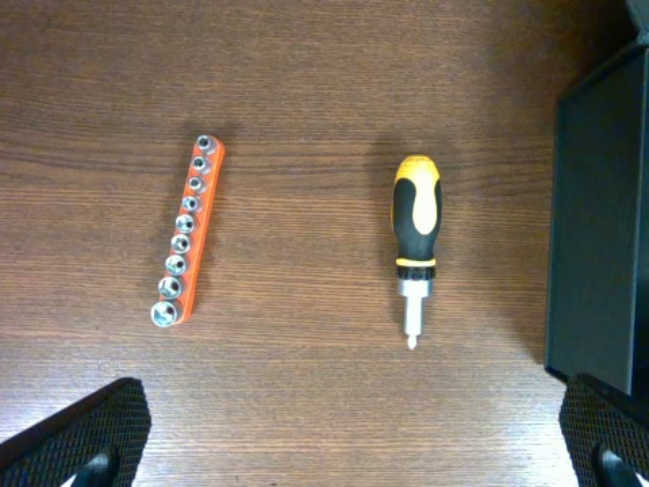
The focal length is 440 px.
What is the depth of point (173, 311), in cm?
26.8
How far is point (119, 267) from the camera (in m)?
0.284
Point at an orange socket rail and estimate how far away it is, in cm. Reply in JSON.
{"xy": [172, 310], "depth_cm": 26.9}
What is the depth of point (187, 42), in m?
0.287
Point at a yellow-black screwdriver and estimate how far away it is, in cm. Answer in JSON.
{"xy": [415, 215], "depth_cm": 25.9}
